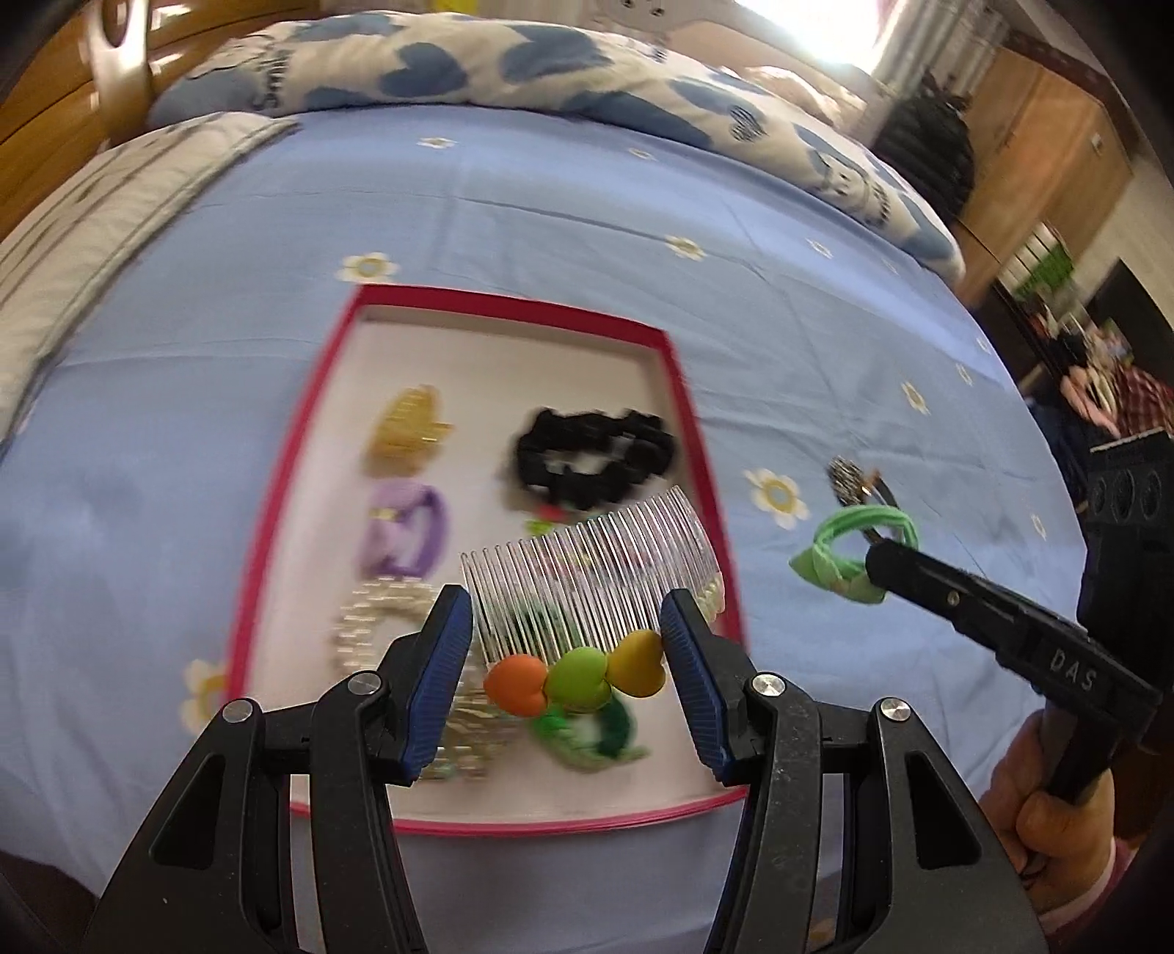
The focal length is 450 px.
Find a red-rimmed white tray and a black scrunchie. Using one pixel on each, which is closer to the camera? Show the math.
Red-rimmed white tray: at (499, 359), depth ~ 28.0 cm
Black scrunchie: at (593, 432), depth ~ 24.5 cm
Compare the depths: 24.5 < 28.0
Closer: black scrunchie
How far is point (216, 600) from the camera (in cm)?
15.7
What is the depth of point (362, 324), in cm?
26.6
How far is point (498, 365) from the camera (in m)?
0.277
